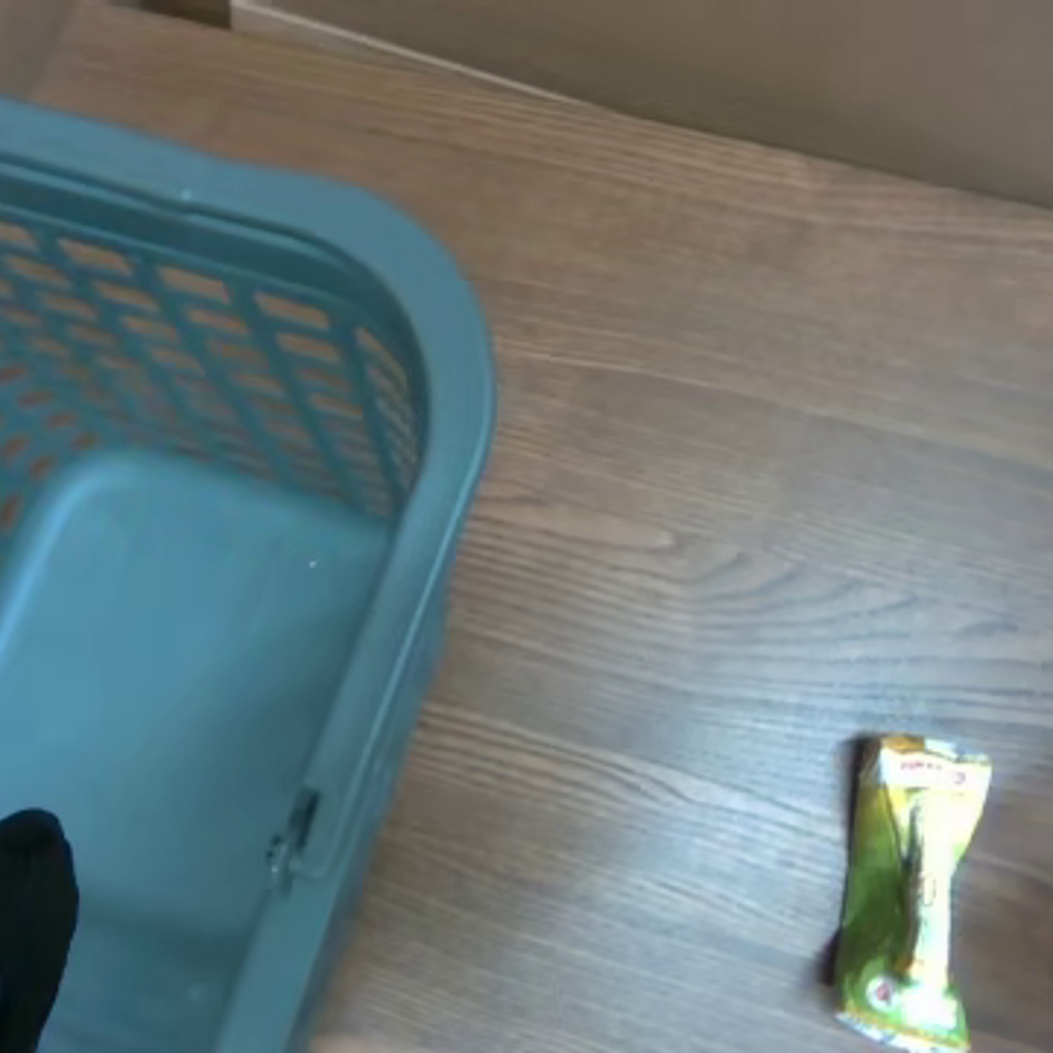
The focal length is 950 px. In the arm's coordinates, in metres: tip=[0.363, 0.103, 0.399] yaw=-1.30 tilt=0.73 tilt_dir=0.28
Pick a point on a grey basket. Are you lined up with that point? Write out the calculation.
Grey basket: pixel (54, 370)
Going straight down, the gripper lands at: (552, 810)
Offset right in the picture ≈ -0.225 m
Offset up in the picture ≈ 0.188 m
Picture right, in the arm's axes = (cos(yaw), sin(yaw)) = (cos(-1.30), sin(-1.30)) = (0.267, -0.964)
Picture up, in the arm's axes = (-sin(yaw), cos(yaw)) = (0.964, 0.267)
Move = offset right × picture right + offset up × picture up = -0.225 × (0.267, -0.964) + 0.188 × (0.964, 0.267) = (0.121, 0.267) m
Target = tip + move = (0.363, 0.103) + (0.121, 0.267) = (0.484, 0.370) m
Length of the move = √(0.121² + 0.267²) = 0.293 m
Lined up (within 0.02 m)? 0.293 ≥ 0.02, so no
